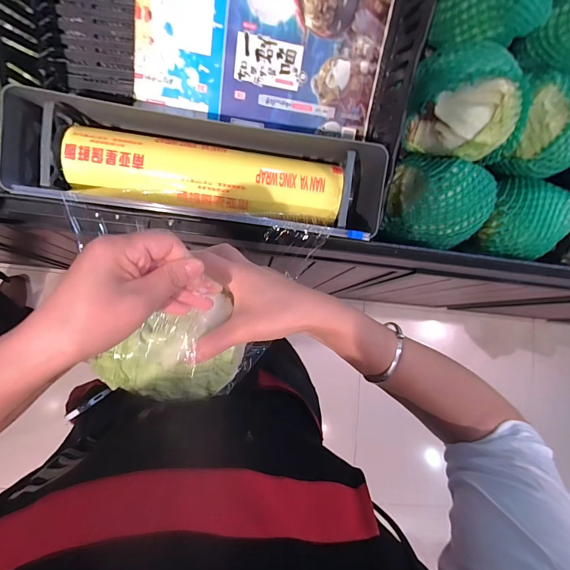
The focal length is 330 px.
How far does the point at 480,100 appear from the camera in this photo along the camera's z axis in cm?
40.6

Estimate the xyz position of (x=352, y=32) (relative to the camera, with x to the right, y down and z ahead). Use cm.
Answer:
(10.1, -37.9, 50.2)

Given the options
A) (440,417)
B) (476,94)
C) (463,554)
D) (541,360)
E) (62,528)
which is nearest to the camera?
(62,528)

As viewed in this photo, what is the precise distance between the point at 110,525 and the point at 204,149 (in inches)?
16.21

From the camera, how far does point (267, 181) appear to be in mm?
449

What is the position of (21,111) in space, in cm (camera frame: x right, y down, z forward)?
(-32.9, -21.6, 41.7)

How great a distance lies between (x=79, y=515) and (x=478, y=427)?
0.307 meters

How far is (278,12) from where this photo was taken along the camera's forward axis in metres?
0.486

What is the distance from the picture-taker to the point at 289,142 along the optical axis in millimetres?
507

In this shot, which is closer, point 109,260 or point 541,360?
point 109,260

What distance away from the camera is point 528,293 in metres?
1.006

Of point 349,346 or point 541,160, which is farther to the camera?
point 541,160

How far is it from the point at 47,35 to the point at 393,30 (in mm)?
501

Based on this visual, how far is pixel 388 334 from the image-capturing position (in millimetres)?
319

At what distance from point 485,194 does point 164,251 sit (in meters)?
0.432

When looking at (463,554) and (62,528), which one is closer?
(62,528)

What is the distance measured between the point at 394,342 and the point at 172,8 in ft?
1.731

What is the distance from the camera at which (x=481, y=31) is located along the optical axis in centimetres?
42.2

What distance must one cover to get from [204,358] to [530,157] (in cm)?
52.9

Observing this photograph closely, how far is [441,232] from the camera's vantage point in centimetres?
47.8

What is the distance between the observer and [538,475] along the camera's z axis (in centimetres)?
26.1

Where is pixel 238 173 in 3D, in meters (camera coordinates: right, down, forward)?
(-0.062, -0.148, 0.447)

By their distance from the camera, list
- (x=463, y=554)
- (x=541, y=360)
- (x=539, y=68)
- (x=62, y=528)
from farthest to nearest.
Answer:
(x=541, y=360) > (x=539, y=68) > (x=463, y=554) > (x=62, y=528)
